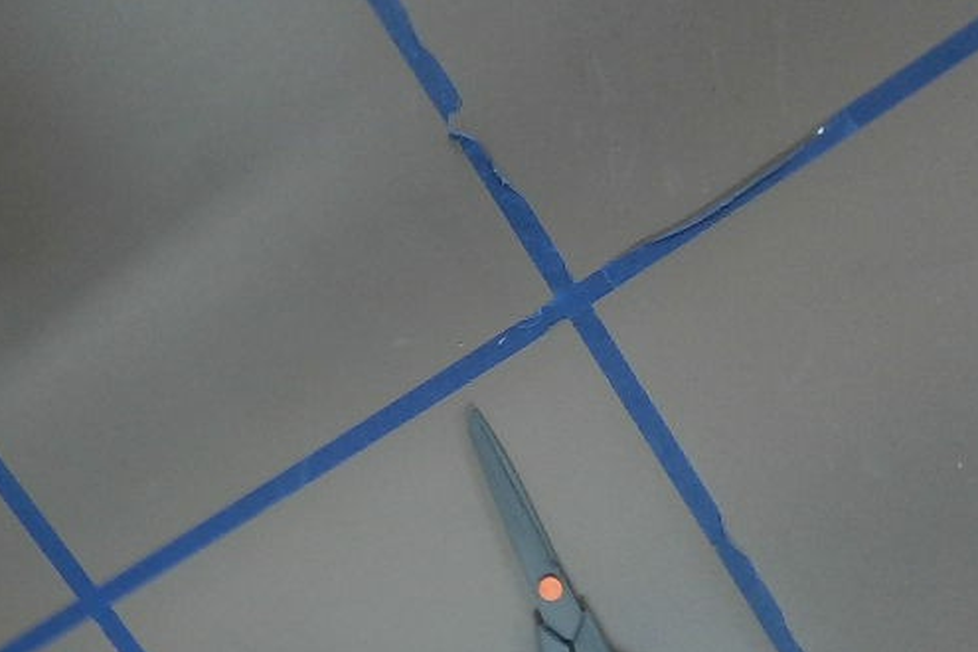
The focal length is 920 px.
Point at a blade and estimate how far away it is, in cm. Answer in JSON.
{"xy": [528, 536], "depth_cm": 37.4}
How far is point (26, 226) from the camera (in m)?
0.363
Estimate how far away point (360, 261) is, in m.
0.357
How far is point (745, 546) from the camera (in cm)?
37.1
